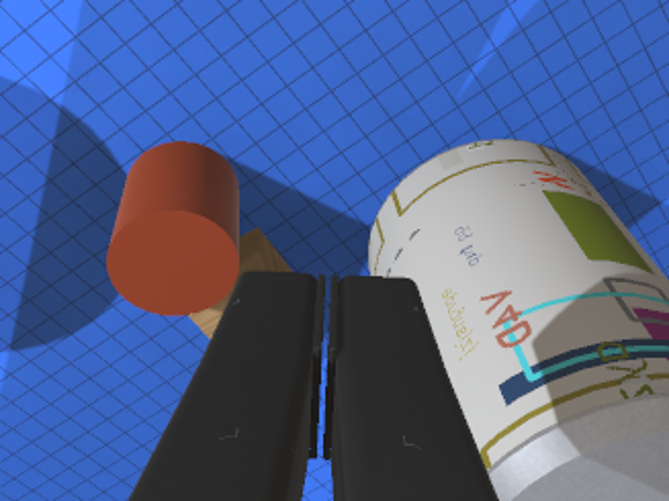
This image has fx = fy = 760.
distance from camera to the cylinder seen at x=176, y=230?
18.7 cm
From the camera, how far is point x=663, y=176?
23.8 cm
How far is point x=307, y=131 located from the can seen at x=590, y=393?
11.1 cm
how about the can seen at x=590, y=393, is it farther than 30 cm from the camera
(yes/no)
No
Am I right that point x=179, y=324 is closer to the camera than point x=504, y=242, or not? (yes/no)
No
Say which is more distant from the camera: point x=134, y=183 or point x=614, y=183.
Point x=614, y=183
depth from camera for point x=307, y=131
21.6 cm
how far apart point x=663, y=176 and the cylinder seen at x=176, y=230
15.3 cm
